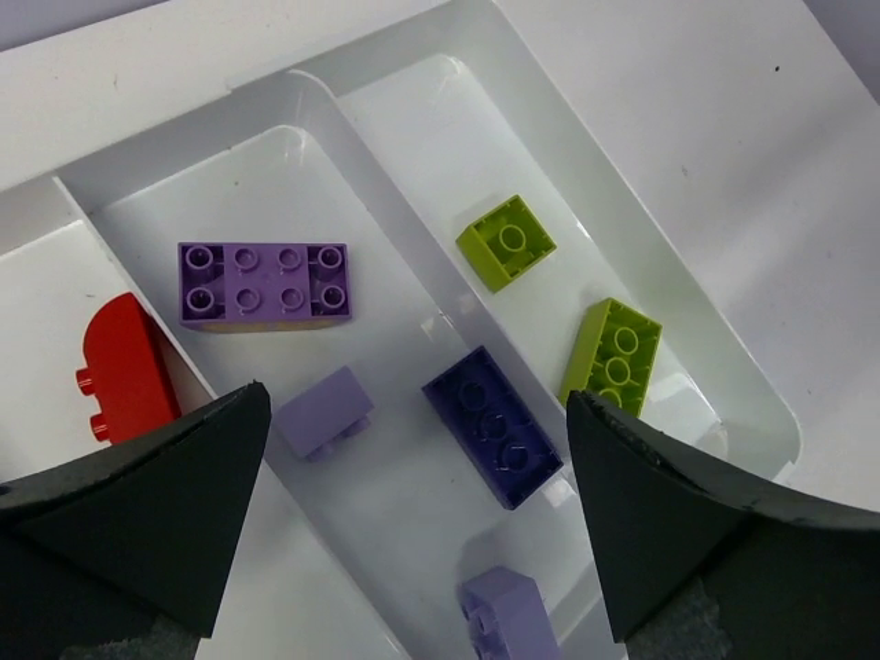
Operator: For a two-finger grasp, how wide is the lime green brick at pixel 505,241, in cm? Number only.
Robot: 3.7
Operator: Which is the more distant of the purple lego at pixel 239,288 and the lime green brick at pixel 505,241?
Robot: lime green brick
